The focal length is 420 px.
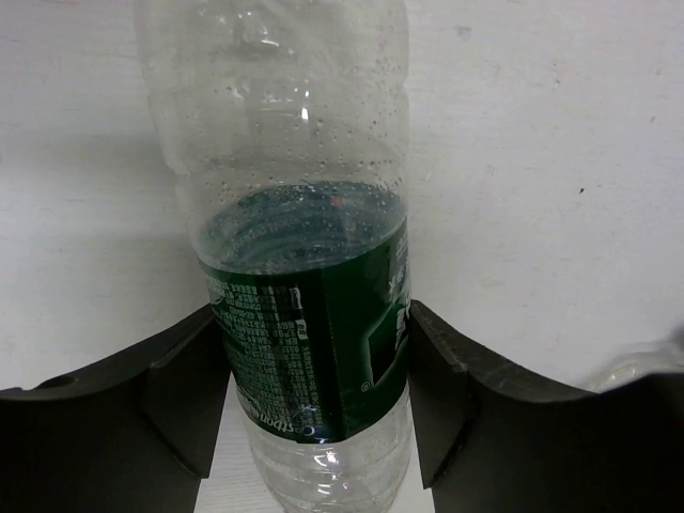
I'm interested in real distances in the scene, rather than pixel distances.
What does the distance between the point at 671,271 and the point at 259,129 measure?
7.93 inches

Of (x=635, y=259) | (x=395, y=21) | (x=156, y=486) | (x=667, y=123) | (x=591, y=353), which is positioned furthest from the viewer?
(x=591, y=353)

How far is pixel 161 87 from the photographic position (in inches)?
5.18

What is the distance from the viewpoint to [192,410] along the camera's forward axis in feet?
0.341

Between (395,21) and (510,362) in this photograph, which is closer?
(510,362)

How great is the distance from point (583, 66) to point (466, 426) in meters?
0.140

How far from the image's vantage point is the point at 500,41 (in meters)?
0.141

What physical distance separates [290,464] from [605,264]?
6.39 inches

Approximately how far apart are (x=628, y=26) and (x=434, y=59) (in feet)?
0.233

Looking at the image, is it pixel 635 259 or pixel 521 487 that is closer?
pixel 521 487

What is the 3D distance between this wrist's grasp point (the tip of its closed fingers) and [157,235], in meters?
0.064

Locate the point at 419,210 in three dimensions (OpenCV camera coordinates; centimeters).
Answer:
(3.3, -2.0, 16.4)

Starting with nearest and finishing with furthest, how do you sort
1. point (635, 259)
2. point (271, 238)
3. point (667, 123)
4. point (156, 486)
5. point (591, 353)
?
point (156, 486)
point (271, 238)
point (667, 123)
point (635, 259)
point (591, 353)

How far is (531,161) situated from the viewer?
0.532ft

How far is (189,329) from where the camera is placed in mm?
110

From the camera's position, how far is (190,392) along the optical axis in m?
0.103

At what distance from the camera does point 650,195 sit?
0.177m

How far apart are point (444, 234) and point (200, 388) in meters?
0.109

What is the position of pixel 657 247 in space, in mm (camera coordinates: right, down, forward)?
(149, -6, 190)

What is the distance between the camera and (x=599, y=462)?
0.142ft

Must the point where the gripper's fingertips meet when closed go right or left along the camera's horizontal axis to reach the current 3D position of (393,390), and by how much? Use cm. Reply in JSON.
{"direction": "right", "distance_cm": 2.3}

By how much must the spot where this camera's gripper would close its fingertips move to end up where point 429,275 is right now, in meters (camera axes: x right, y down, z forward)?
(0.046, -0.011, 0.028)

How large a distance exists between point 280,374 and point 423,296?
0.293 ft

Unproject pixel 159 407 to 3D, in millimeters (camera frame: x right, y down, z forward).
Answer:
(-36, 30, 85)

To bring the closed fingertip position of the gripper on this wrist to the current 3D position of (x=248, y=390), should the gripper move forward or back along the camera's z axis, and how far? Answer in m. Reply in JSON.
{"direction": "back", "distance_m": 0.028}

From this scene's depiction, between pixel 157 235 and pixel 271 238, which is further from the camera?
pixel 157 235

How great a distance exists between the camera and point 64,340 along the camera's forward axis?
0.165 metres
